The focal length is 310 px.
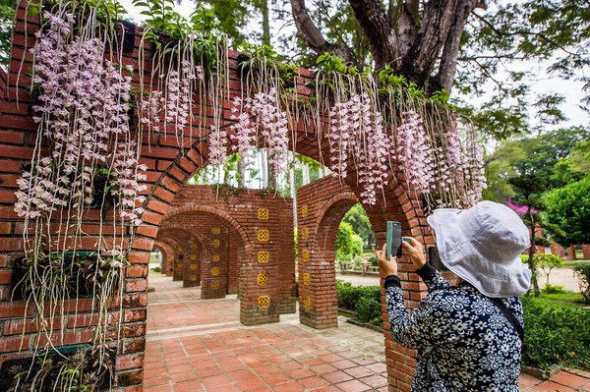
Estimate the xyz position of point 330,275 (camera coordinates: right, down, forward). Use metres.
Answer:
(0.75, 1.67, 6.57)

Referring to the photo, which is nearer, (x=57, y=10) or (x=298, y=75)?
(x=57, y=10)

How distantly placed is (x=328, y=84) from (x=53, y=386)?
2.68 meters

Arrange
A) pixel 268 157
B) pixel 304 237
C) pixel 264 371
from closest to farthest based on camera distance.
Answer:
pixel 268 157 → pixel 264 371 → pixel 304 237

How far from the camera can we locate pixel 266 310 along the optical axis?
7.19 meters

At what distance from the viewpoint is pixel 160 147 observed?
212 cm

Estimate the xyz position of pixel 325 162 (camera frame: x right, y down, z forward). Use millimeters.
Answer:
(319, -345, 3227)

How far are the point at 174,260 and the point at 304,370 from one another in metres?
16.6

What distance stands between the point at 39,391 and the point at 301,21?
474cm

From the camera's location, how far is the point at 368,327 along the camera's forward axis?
620 centimetres

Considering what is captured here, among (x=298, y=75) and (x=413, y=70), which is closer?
(x=298, y=75)

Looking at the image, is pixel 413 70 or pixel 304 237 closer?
pixel 413 70

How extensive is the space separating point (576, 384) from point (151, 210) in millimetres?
4583

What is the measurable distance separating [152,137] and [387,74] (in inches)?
90.4

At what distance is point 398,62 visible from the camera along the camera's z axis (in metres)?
3.76

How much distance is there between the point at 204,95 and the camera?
7.34 ft

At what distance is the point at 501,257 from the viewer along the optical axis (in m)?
1.19

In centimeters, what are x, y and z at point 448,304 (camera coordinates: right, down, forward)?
(58, 41, 117)

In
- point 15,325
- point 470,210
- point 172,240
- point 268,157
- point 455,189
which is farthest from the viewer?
point 172,240

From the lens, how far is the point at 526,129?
5.49 m

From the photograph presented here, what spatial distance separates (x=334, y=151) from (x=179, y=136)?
4.37 ft

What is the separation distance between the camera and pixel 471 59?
18.2 ft

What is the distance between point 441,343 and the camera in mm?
1170
